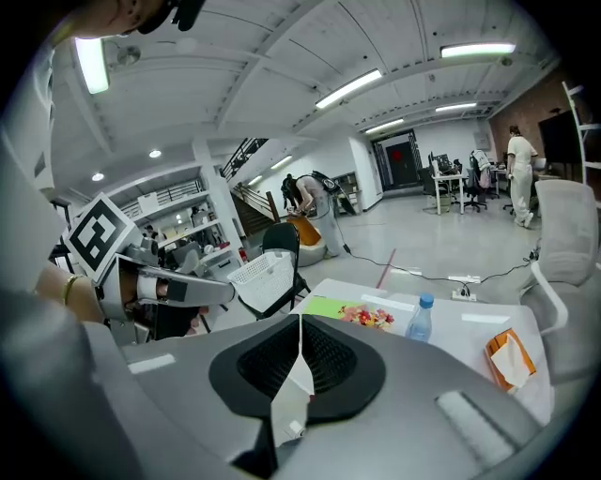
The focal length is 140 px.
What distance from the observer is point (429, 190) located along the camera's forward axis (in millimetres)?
2229

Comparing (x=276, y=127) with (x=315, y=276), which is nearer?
(x=315, y=276)

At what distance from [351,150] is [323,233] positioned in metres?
3.24

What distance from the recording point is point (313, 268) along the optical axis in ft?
6.19

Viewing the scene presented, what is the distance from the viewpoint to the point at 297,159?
189.64 inches

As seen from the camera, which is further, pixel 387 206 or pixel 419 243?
pixel 387 206

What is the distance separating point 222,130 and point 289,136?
175.1cm

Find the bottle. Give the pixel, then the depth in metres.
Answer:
(422,319), 0.235 metres

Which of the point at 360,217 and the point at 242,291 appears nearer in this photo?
the point at 242,291

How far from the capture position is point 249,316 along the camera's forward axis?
131.8 centimetres

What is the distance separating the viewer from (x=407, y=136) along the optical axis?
12.866ft

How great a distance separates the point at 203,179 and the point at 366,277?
2723 millimetres

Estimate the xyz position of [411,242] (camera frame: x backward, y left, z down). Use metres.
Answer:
(-1.646, -1.508, -0.030)

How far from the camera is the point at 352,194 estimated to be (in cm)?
382.0

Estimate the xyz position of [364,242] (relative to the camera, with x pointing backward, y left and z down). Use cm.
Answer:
(-213.2, -101.0, -3.4)

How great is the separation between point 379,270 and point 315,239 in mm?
973

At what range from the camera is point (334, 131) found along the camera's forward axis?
3.57m

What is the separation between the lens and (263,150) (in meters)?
4.16
